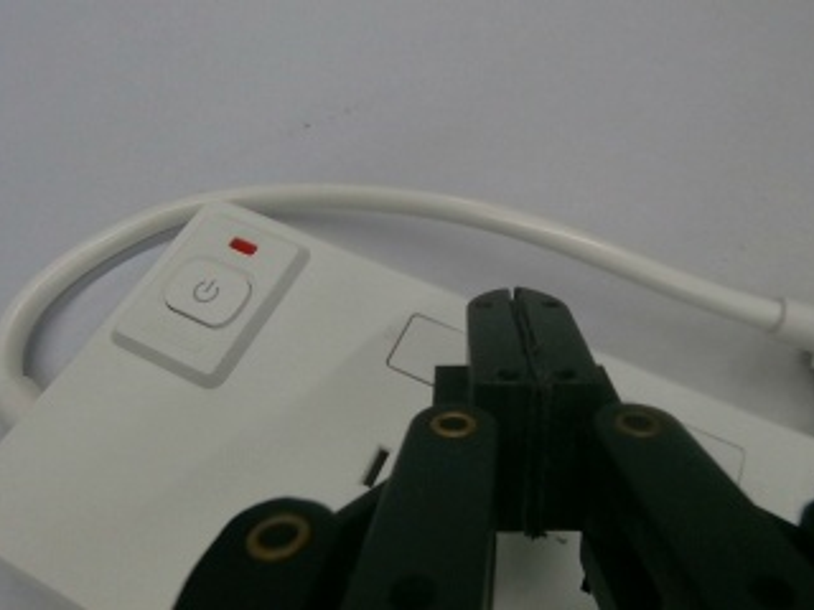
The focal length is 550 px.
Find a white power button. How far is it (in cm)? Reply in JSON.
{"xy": [207, 293], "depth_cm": 12.2}
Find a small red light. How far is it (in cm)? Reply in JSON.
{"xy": [245, 247], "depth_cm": 12.8}
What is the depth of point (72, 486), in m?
0.104
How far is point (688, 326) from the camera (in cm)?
15.1
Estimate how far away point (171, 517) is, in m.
0.102
